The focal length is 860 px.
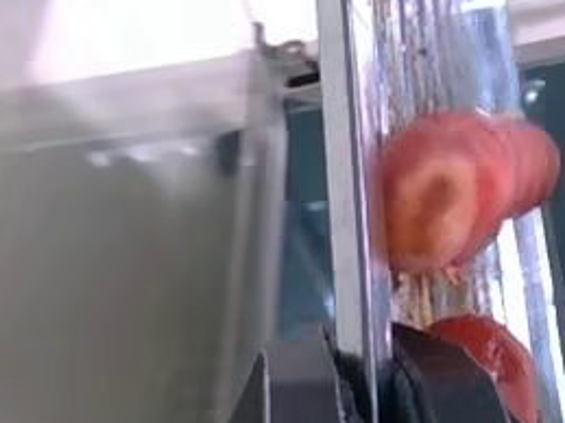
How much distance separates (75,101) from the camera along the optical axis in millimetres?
278

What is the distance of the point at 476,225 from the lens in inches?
4.33

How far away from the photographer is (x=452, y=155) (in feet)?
0.36

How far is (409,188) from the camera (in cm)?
10.8

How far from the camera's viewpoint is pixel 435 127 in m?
0.12

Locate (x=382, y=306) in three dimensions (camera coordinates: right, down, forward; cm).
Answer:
(1.0, 1.0, 8.9)

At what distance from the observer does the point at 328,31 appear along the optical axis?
0.10m

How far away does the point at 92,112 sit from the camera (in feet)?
0.94

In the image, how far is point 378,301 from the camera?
8.9 centimetres

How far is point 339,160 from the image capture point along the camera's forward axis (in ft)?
0.31
